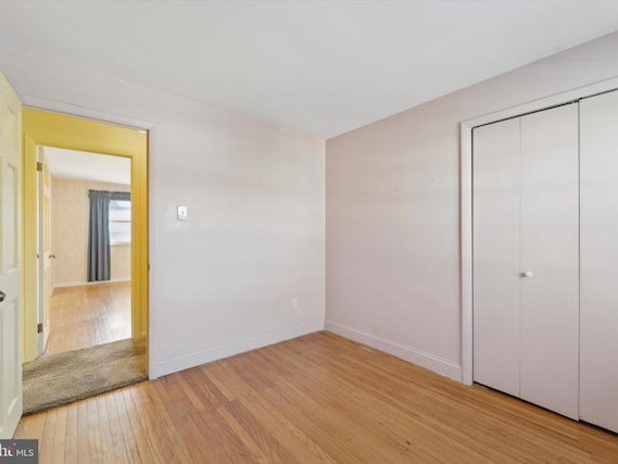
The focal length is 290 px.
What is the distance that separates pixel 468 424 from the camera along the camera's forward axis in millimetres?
1883

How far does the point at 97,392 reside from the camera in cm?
222

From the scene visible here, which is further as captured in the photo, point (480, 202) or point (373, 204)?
point (373, 204)

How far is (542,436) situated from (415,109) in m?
2.61

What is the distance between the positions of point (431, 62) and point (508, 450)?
2.47 meters

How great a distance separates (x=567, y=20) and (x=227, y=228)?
281 centimetres

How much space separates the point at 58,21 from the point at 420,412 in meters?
3.28

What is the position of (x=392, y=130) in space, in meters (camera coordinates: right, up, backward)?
(0.84, 1.02, -2.94)

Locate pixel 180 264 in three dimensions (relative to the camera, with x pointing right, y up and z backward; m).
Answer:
(-1.13, -0.29, -2.60)

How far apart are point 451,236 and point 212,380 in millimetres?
2354

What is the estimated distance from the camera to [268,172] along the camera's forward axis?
10.5 feet

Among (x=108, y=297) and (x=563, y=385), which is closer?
(x=563, y=385)

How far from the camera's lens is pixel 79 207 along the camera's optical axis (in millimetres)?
6737

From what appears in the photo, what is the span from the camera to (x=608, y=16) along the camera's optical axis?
1.60m

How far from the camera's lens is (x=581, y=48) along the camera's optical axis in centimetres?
184

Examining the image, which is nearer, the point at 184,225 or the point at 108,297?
the point at 184,225

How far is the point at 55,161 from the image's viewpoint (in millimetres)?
4931

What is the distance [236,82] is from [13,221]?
173cm

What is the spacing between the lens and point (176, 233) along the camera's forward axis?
257cm

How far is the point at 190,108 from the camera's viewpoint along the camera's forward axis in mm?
2639

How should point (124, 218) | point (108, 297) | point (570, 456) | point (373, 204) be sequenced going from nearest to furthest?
point (570, 456) < point (373, 204) < point (108, 297) < point (124, 218)

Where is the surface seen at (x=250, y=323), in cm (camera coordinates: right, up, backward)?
(-61, -95, -307)

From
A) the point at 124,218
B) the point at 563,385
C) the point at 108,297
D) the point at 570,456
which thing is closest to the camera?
the point at 570,456
